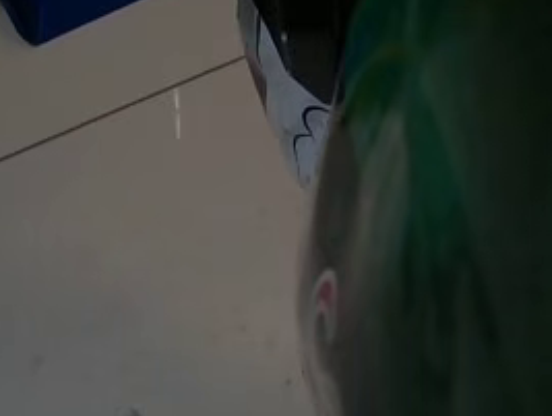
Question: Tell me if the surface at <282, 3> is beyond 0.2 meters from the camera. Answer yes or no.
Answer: no

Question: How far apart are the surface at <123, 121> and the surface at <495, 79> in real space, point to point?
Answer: 0.638 meters

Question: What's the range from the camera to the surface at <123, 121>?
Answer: 0.680 meters

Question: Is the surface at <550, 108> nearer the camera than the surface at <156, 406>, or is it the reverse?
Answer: the surface at <550, 108>

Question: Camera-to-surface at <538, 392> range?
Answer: 0.053 meters

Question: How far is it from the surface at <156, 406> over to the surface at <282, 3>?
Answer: 0.522 meters

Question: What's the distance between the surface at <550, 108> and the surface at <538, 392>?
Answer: 0.020 meters

